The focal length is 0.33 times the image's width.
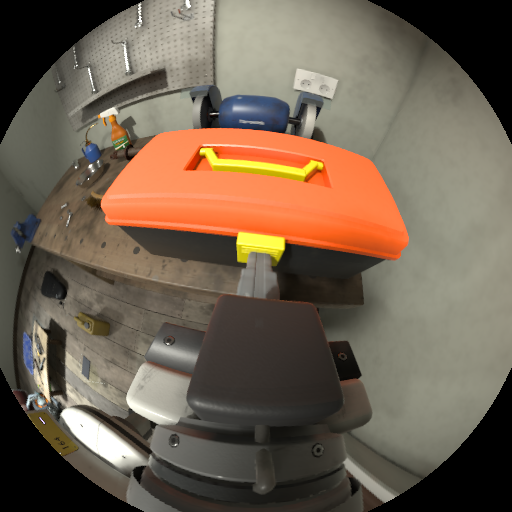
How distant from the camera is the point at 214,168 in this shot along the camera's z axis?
176mm

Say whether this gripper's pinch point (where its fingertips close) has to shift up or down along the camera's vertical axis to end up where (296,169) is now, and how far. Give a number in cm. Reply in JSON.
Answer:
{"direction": "up", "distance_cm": 10.5}

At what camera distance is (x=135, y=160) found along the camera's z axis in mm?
177

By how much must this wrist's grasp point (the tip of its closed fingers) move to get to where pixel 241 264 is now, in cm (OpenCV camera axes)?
(-2.7, 1.0, 10.6)

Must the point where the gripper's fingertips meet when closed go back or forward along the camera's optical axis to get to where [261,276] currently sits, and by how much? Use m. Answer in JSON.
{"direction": "back", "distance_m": 0.045}

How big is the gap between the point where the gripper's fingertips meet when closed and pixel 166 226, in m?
0.11

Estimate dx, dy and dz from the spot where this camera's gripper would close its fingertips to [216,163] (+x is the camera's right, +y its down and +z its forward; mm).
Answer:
(-49, -111, 3)

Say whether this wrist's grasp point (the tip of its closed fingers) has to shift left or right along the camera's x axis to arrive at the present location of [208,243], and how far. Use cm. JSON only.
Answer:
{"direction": "left", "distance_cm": 6.5}

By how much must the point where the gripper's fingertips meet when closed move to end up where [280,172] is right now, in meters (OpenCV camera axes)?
(0.025, -0.099, 0.006)

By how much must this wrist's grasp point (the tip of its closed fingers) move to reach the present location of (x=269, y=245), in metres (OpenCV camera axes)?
(0.009, -0.014, -0.012)

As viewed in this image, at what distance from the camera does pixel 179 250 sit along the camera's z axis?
24.8 cm

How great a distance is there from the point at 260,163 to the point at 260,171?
0.034 feet

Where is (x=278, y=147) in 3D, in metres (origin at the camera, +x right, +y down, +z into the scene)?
(0.031, -0.149, 0.196)

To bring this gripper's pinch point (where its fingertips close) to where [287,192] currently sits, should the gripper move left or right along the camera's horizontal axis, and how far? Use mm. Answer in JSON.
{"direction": "right", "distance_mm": 28}

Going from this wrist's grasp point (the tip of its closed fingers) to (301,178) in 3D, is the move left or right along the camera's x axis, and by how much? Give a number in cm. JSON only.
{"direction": "right", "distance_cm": 5.0}

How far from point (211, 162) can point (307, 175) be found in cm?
11.6

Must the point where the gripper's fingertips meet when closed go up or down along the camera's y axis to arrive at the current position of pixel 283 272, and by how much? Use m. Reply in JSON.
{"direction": "down", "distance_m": 0.025}

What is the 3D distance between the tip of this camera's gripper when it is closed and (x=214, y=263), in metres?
0.14

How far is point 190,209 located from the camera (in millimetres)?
150
